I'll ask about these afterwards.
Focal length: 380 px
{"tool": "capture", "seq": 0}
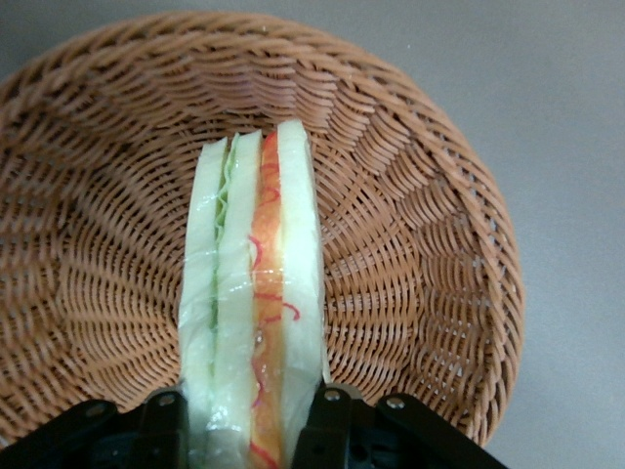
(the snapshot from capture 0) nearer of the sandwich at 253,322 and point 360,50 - The sandwich at 253,322.
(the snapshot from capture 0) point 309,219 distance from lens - 0.144 meters.
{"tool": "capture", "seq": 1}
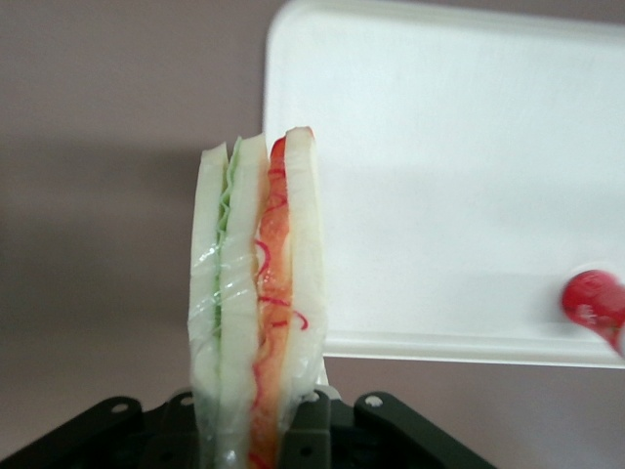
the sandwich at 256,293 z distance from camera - 0.110 meters.
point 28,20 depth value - 0.262 meters.
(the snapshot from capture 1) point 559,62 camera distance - 0.287 meters.
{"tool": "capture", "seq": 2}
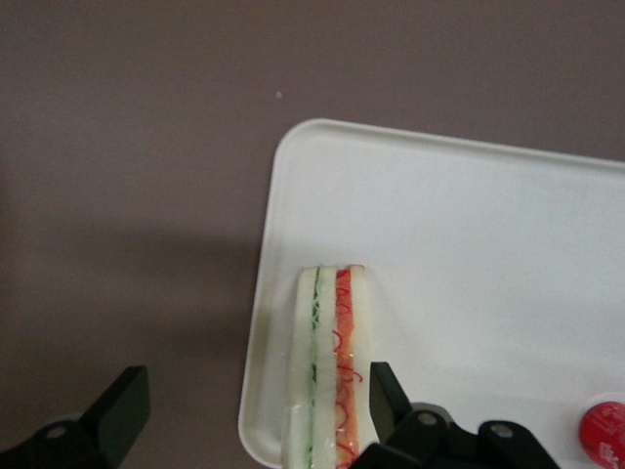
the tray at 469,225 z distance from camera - 0.284 meters.
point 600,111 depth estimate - 0.279 meters.
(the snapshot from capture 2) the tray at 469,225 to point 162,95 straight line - 0.254 meters.
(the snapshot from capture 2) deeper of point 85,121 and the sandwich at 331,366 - Point 85,121.
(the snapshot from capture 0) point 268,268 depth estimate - 0.135 meters.
